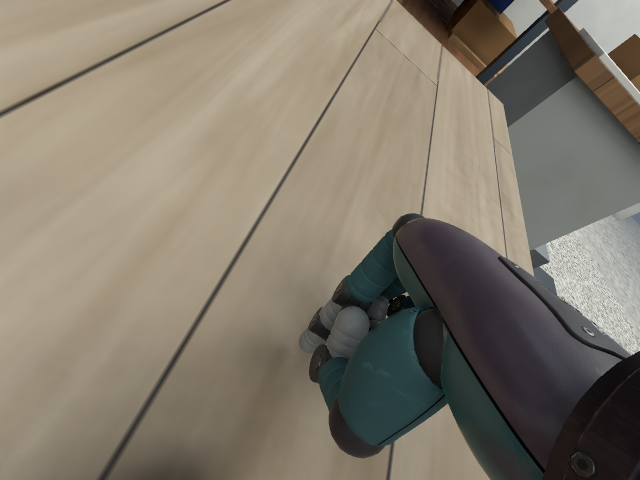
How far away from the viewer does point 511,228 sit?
45.5cm

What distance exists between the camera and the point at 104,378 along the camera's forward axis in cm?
14.4

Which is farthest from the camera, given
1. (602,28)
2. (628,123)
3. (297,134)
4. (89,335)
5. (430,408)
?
(602,28)

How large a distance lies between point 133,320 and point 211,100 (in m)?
0.176

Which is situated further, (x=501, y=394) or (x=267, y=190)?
(x=267, y=190)

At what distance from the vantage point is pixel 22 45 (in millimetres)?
195

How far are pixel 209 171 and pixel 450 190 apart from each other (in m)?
0.299

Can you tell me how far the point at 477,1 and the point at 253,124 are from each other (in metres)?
2.549

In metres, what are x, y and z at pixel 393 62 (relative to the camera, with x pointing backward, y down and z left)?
(-0.504, -0.270, -0.112)

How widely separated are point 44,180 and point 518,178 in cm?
127.5

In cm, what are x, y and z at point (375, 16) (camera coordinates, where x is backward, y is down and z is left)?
(-55.7, -37.5, -9.3)

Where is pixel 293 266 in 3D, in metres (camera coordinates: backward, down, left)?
(-0.227, 0.018, 0.018)

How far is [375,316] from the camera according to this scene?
0.548 ft

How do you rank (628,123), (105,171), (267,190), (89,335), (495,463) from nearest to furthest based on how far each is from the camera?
(495,463) < (89,335) < (105,171) < (267,190) < (628,123)

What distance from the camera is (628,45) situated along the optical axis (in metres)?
1.176

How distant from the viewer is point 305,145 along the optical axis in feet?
0.968

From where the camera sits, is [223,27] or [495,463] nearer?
[495,463]

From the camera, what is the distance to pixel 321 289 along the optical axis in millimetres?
230

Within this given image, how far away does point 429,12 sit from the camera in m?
2.331

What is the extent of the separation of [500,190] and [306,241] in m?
0.387

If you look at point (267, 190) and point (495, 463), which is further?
point (267, 190)

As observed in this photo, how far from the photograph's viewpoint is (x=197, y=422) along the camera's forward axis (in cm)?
15.5

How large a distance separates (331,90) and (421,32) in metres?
0.434
